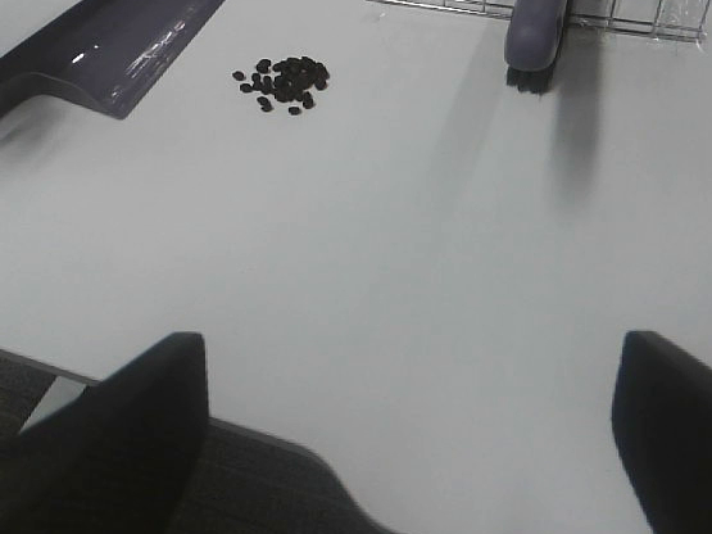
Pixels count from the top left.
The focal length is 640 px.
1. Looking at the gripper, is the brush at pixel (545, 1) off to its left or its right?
Right
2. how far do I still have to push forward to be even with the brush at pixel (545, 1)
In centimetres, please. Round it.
27 cm
